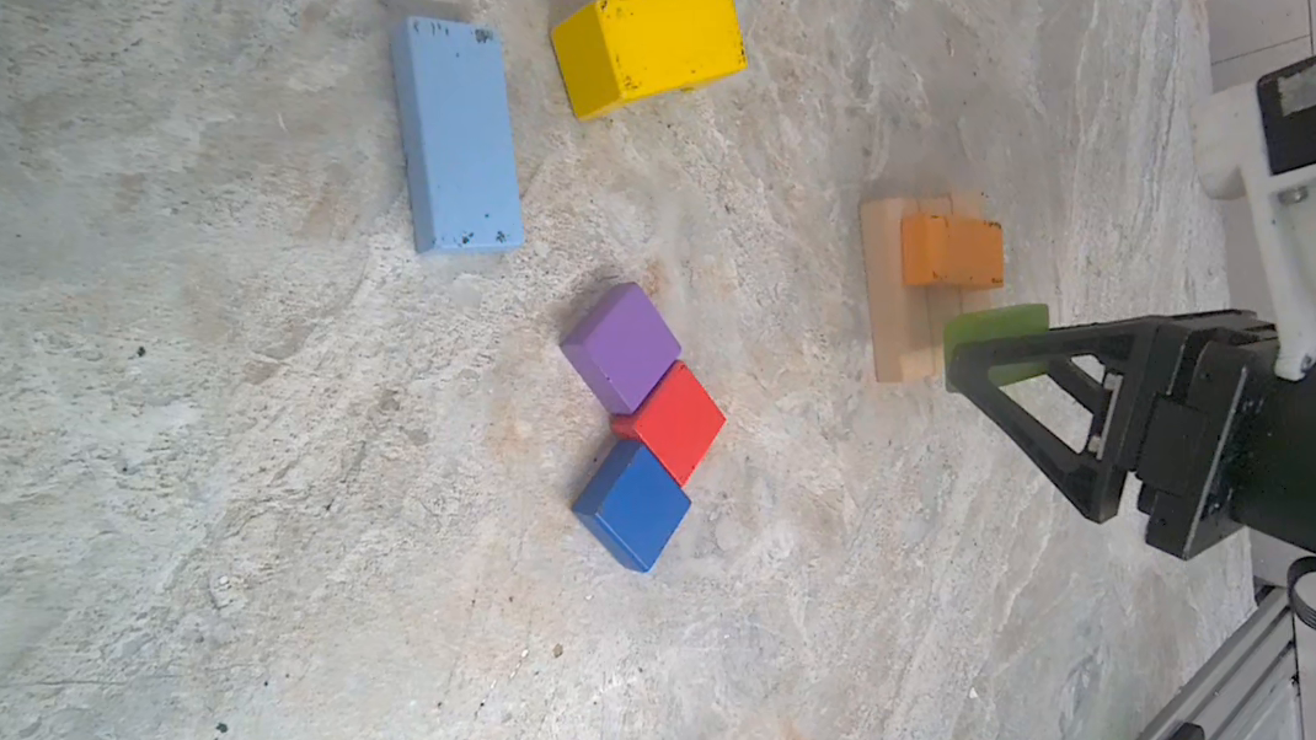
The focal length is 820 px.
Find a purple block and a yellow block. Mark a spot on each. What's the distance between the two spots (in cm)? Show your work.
Purple block: at (621, 348), depth: about 27.1 cm
Yellow block: at (654, 41), depth: about 26.3 cm
Offset across the image: about 9.2 cm
Depth offset = 27.1 - 26.3 = 0.8 cm
Straight-line distance = sqrt(offset across the image^2 + depth offset^2) = sqrt(9.2^2 + 0.8^2) = 9.2 cm
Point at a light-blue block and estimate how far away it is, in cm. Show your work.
Location: (449, 57)
Opposite edges: (403, 140), (511, 127)
Span in pixels = sqrt((511 - 403)^2 + (140 - 127)^2) = 109 px
Real span: about 3.1 cm
Distance = focal length * real span / span in pixels = 820 * 3.1 / 109 = 23.3 cm
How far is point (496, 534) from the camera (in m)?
0.26
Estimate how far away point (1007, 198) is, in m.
0.44
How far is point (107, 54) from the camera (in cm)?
19.9
